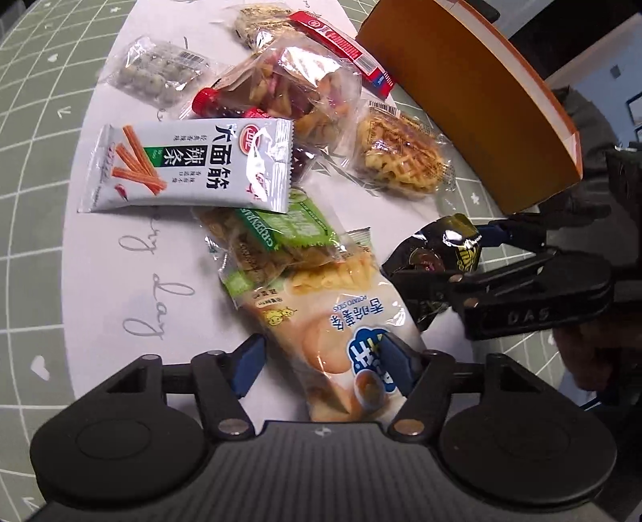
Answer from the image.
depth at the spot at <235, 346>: 16.0 cm
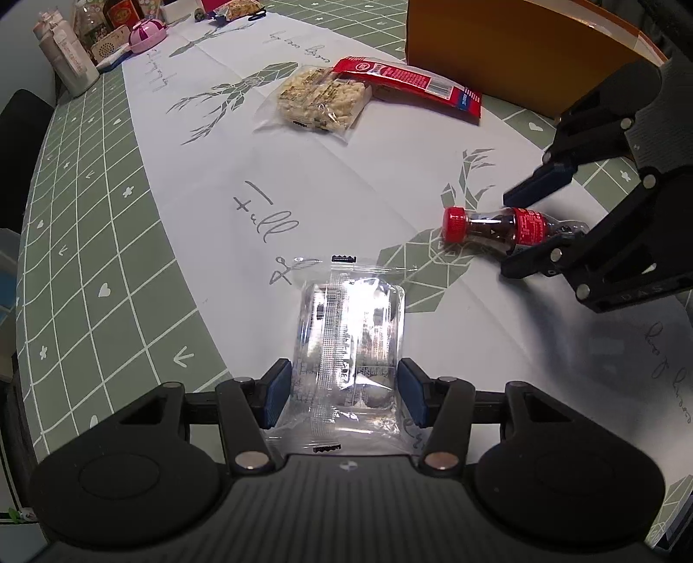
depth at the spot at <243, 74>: 30.8 cm
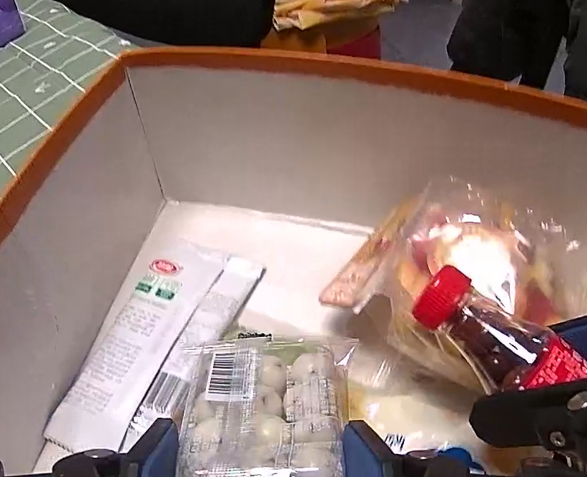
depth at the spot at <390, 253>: 21.3 cm
